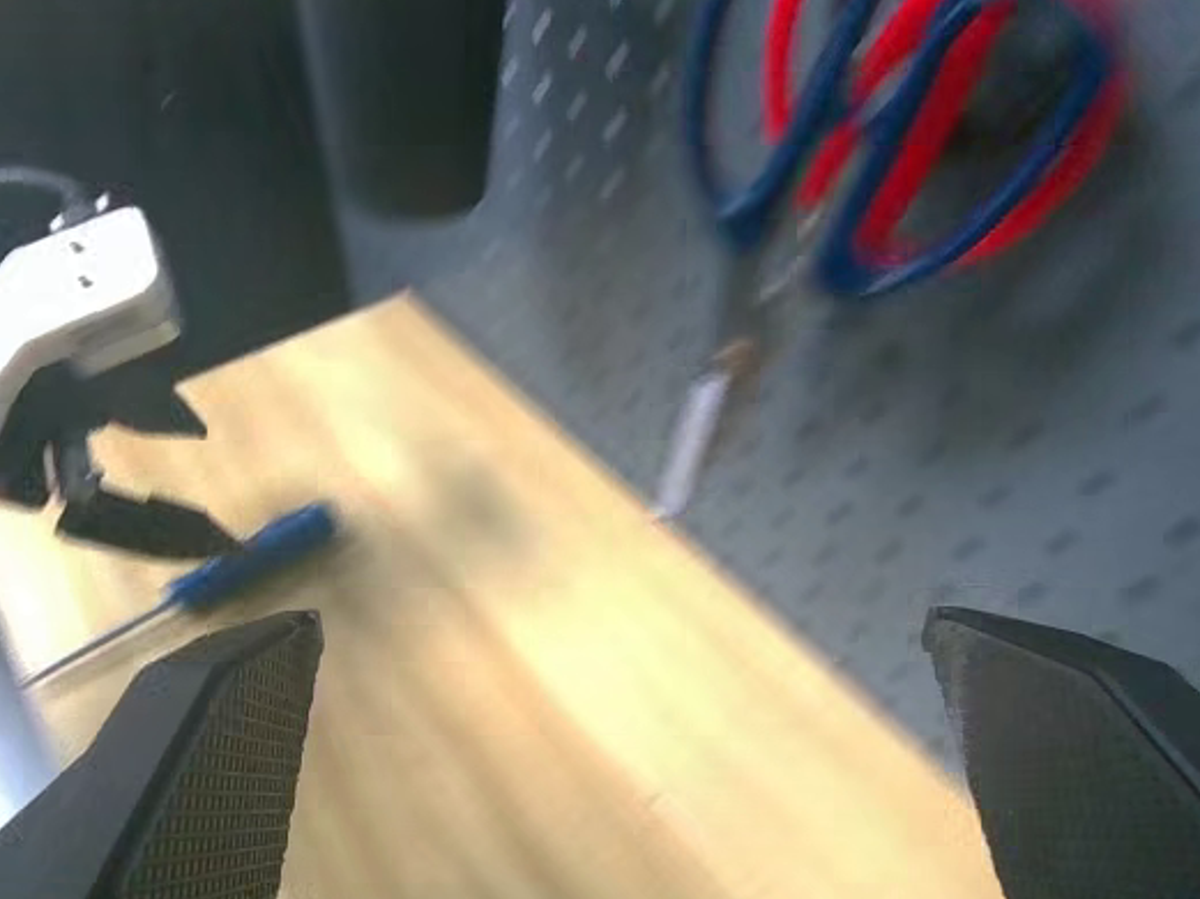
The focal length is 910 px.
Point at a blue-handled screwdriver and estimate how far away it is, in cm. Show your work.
Pixel: (305, 529)
Opposite edges: (23, 686), (334, 515)
Span in the image = √((334 - 23)² + (686 - 515)²) = 355 px
Real span ≈ 15.8 cm
Distance from the camera = focal length · real span / span in the image = 910 · 15.8 / 355 = 40.5 cm
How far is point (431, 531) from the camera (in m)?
0.455
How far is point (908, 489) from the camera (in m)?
0.306
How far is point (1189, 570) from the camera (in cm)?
24.0
